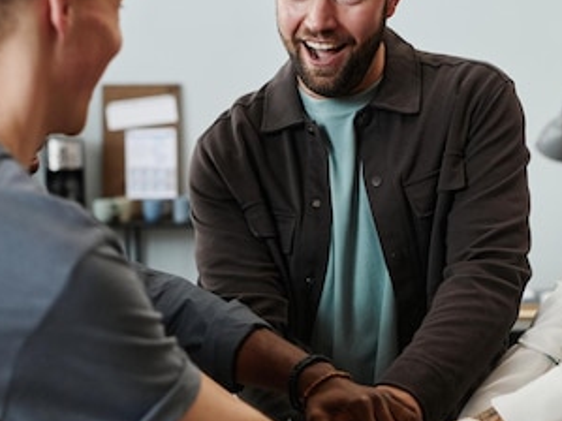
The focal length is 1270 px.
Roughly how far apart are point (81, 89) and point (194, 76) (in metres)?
4.97

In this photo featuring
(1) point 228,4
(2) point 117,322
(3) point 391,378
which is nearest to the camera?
(2) point 117,322

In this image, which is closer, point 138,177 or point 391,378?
point 391,378

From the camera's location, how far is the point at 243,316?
67.9 inches

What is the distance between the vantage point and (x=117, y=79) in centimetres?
618

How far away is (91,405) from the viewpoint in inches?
41.1

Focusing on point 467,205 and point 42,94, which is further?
point 467,205

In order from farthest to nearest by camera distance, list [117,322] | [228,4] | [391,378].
[228,4]
[391,378]
[117,322]

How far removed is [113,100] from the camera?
617cm

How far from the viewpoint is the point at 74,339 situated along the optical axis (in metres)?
1.02

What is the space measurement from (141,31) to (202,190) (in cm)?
427

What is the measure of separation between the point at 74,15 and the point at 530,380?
39.1 inches

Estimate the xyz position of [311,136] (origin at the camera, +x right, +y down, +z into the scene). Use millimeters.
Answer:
(45, -112, 1922)

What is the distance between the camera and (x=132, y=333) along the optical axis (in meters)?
1.06

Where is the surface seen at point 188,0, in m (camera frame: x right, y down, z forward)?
(-0.44, -1.00, 6.11)

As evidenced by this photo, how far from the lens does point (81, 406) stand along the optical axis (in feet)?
3.42

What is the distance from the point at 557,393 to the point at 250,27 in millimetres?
4577

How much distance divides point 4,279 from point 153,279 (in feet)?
2.51

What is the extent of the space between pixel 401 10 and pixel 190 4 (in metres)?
1.00

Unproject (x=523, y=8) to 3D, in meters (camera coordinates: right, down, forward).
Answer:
(1.16, -0.97, 6.06)

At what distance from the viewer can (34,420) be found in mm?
1039

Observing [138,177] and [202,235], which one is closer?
[202,235]

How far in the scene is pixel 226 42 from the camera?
6.13 m
